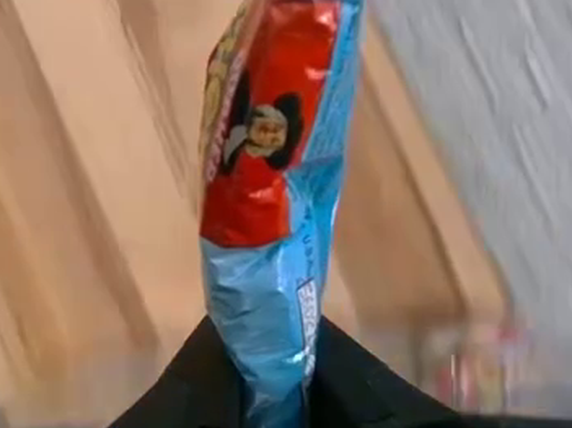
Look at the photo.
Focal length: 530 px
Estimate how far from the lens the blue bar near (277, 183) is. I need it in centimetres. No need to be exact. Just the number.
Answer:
7
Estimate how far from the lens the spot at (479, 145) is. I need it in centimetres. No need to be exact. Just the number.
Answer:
24
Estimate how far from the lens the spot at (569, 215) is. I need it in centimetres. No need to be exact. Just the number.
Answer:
24
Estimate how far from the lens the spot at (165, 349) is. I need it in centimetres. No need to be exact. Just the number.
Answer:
26
